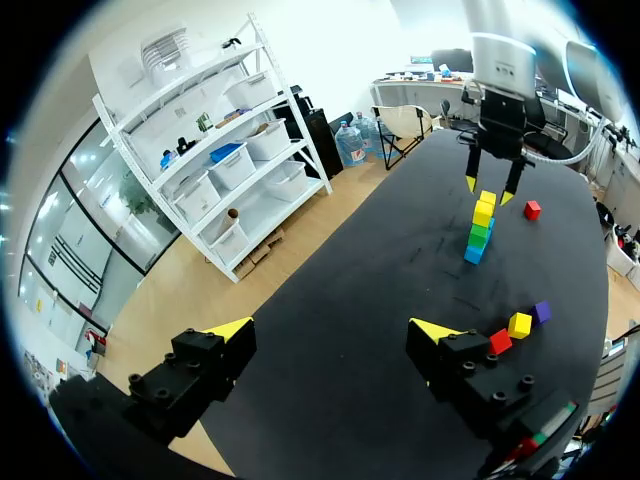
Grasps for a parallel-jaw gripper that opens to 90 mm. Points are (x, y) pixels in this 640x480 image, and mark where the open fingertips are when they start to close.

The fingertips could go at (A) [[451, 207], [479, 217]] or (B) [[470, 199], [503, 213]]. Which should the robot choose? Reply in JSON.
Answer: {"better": "B", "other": "finger_hits_object"}

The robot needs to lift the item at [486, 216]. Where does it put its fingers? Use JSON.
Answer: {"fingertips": [[467, 216], [494, 225]]}

